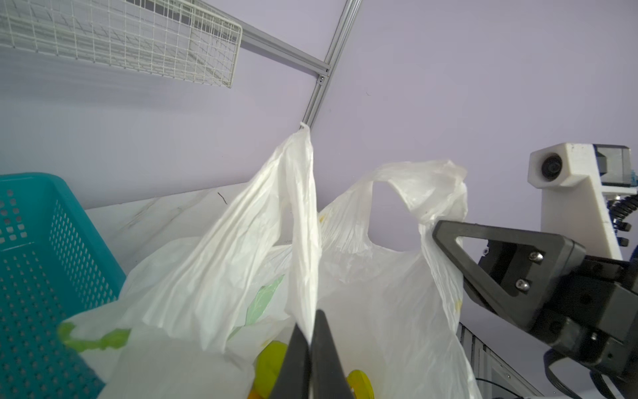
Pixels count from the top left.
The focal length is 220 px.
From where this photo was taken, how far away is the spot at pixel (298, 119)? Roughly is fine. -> approx. 79 cm
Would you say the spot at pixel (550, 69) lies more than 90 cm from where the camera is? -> no
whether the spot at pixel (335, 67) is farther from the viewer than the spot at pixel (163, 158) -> yes
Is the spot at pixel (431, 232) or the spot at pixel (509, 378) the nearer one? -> the spot at pixel (431, 232)
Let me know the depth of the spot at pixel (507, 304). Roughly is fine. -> approx. 16 cm
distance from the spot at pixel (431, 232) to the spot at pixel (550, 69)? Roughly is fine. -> approx. 55 cm
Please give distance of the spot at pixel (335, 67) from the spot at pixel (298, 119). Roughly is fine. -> approx. 20 cm
